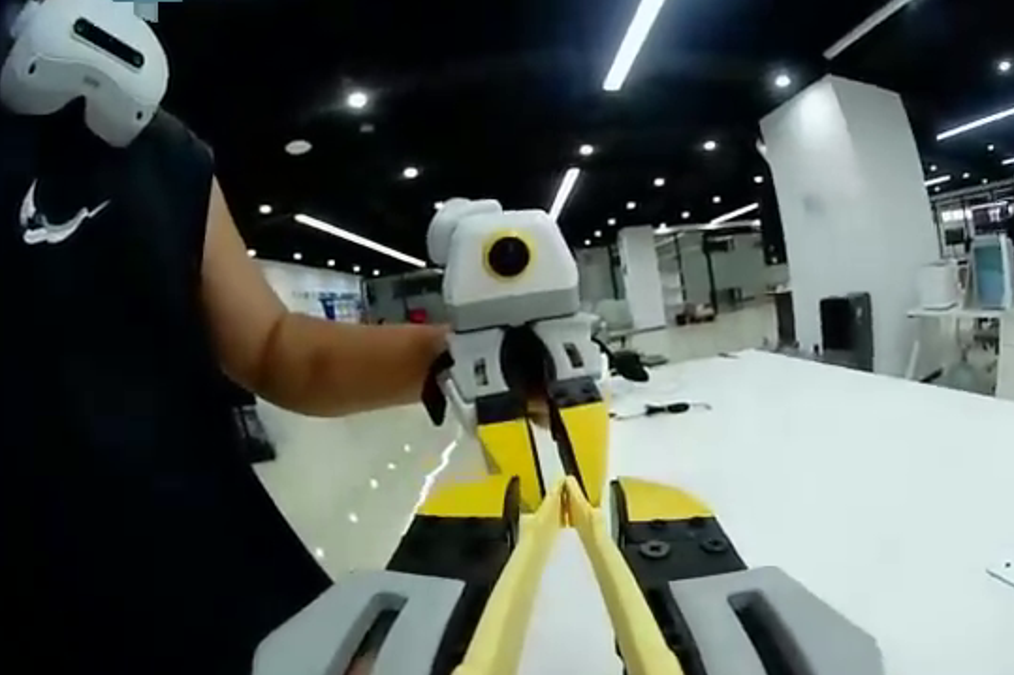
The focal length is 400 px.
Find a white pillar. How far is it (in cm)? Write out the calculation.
Location: (636, 243)
Edges: (635, 229), (648, 328)
Size in the image = √((648 − 635)² + (328 − 229)²) = 100 px
Real size ≈ 145.2 cm
Distance = focal length × real size / size in the image = 400 × 145.2 / 100 = 580.8 cm
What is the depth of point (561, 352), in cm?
20.8
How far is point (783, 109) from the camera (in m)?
2.760
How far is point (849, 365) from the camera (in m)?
2.284
